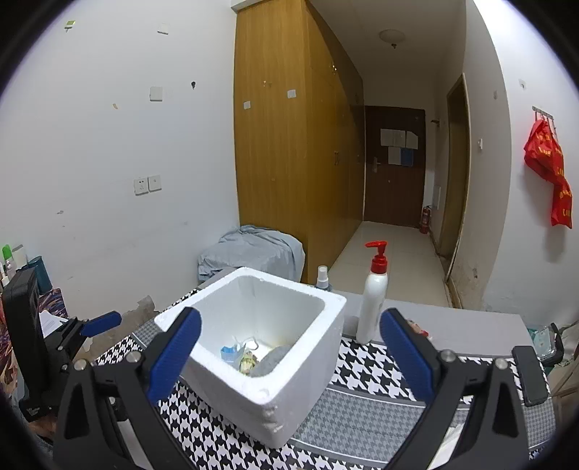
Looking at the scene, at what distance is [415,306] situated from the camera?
467mm

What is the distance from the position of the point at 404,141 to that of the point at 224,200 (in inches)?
120.28

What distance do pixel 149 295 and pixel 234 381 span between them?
121.9 cm

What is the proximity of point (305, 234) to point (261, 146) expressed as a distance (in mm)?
698

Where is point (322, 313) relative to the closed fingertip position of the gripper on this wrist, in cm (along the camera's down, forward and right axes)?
(4.0, 11.4, 3.6)

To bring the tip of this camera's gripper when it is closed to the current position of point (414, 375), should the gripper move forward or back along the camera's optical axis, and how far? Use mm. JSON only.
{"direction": "back", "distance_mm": 62}

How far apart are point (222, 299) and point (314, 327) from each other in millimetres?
148

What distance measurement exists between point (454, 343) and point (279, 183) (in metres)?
1.37

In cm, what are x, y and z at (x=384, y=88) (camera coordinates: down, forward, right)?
(-262.2, 275.5, 157.4)

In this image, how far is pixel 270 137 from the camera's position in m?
1.38

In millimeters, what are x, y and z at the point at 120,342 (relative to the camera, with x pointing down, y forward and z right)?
(218, 358, -384)

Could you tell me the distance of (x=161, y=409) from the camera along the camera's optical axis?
236mm

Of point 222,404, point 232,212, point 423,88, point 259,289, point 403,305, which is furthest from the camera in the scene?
point 423,88

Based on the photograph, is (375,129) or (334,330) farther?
(375,129)

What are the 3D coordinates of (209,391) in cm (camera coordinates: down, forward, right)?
(16.8, 20.3, -9.2)

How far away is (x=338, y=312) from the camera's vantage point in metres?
0.24

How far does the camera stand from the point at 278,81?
119.6 cm

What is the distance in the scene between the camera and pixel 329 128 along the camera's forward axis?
1.63 m

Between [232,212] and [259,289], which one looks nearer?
[259,289]

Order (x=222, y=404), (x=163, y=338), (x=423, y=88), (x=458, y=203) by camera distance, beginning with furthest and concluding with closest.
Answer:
(x=423, y=88)
(x=458, y=203)
(x=222, y=404)
(x=163, y=338)

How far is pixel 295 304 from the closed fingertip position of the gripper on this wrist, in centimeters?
17.5

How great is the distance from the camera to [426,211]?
304.8 cm

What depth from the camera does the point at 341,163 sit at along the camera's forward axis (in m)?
2.09

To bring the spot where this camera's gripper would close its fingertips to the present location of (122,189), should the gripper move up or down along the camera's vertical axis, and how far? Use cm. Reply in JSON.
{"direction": "up", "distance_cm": 31.8}

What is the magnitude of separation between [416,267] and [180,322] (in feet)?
8.27

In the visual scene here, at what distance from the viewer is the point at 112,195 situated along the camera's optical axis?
2.647 feet

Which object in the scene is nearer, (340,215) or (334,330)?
(334,330)
